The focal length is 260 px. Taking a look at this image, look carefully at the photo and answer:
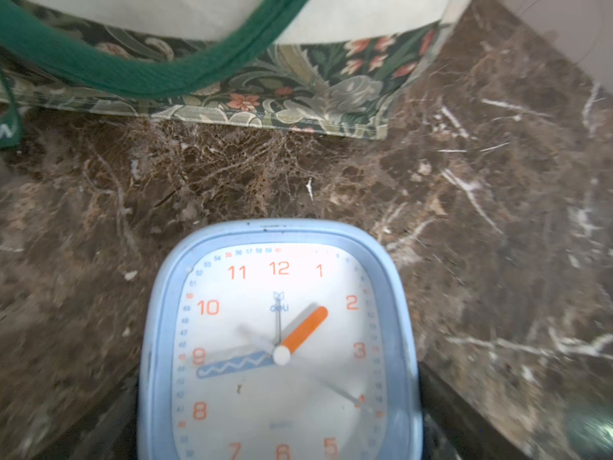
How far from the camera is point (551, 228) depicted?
25.3cm

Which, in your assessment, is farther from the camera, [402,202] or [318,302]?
[402,202]

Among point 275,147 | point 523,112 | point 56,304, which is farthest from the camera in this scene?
point 523,112

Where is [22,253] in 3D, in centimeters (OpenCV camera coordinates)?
(-17.0, 1.3, 13.7)

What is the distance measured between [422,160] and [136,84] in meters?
0.225

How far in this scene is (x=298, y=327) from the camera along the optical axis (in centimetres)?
9.2

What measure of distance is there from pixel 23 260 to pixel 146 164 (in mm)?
90

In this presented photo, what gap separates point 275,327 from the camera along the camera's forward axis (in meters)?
0.091

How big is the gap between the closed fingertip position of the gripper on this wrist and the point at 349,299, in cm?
3.7

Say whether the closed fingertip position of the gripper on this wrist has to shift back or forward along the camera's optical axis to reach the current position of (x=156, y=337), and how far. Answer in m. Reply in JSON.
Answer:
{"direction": "back", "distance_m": 0.017}

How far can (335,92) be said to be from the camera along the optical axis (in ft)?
0.595

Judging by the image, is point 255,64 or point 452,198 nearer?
point 255,64

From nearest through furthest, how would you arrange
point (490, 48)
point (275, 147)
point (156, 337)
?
point (156, 337), point (275, 147), point (490, 48)

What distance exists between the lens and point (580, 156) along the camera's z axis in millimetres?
300

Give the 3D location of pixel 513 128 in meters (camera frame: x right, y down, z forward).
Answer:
(0.212, -0.098, 0.289)

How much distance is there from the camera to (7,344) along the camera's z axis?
0.122 m

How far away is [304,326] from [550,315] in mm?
230

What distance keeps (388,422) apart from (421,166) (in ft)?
0.665

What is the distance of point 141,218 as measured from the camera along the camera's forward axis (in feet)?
0.530

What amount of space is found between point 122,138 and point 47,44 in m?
0.100

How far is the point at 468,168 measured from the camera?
25.4 cm

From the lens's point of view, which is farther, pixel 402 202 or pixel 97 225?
pixel 402 202

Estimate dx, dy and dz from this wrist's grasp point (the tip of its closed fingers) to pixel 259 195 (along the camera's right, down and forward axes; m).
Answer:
(-0.026, -0.074, 0.095)

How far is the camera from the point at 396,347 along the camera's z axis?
0.299 ft

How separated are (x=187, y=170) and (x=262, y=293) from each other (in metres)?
0.129

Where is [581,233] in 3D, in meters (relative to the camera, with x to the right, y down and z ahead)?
(0.247, 0.003, 0.260)

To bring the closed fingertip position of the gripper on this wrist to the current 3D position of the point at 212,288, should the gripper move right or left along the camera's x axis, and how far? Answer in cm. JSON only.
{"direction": "left", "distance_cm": 2.5}
